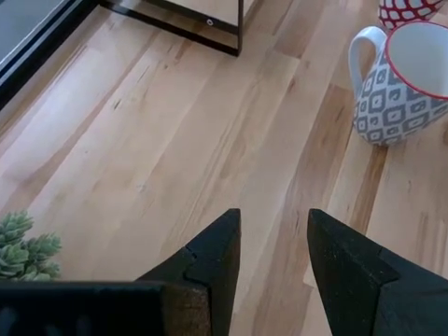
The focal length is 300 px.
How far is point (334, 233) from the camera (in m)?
0.09
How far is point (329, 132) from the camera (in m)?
0.34
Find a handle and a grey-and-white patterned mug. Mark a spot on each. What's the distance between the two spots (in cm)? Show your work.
Handle: at (372, 34), depth: about 27.4 cm
Grey-and-white patterned mug: at (427, 71), depth: about 29.0 cm
Gap in the image plane: about 6.6 cm
Depth gap = 29.0 - 27.4 = 1.6 cm
Total distance = sqrt(gap in the image plane^2 + depth gap^2) = sqrt(6.6^2 + 1.6^2) = 6.8 cm
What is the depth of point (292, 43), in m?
0.39
